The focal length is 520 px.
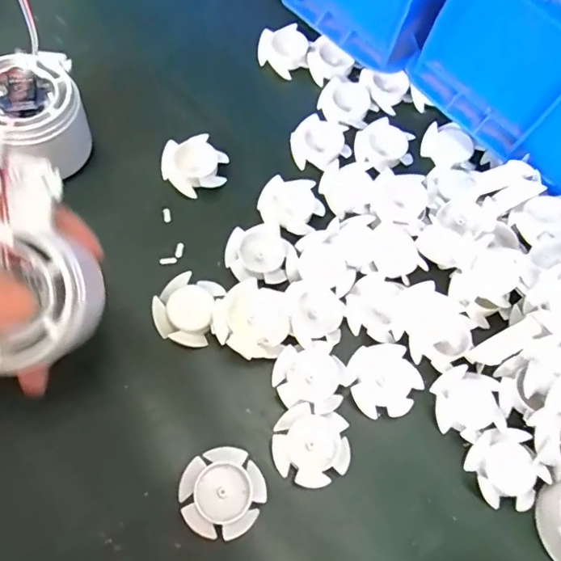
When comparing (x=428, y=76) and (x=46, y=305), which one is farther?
(x=428, y=76)

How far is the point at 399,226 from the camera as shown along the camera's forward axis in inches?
12.75

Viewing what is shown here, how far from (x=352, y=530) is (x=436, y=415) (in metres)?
0.077

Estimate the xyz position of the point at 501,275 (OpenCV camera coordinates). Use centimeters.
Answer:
(13.1, -0.3, 30.7)

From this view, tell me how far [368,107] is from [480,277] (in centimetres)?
14.8

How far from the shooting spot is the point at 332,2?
378 millimetres

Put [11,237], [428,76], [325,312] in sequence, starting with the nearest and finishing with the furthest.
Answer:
[11,237] < [325,312] < [428,76]

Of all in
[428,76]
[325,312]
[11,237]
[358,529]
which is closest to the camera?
[11,237]

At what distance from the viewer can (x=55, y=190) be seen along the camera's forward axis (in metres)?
0.226

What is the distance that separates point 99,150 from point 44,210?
125mm

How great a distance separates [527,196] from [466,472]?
6.82 inches

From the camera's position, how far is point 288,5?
395mm

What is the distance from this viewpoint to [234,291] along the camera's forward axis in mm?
289

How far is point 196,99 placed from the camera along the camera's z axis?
0.360 meters

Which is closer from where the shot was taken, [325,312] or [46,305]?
[46,305]

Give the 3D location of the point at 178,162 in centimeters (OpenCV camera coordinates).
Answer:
(-6.5, -7.5, 32.8)

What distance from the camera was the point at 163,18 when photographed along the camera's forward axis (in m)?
0.403

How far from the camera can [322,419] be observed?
274mm

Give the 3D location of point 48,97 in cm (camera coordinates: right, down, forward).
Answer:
(-12.9, -10.2, 28.9)

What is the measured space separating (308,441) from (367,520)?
0.051 meters

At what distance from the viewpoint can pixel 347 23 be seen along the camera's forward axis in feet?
1.250

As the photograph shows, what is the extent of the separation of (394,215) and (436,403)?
11.6 centimetres

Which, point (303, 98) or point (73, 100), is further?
point (303, 98)
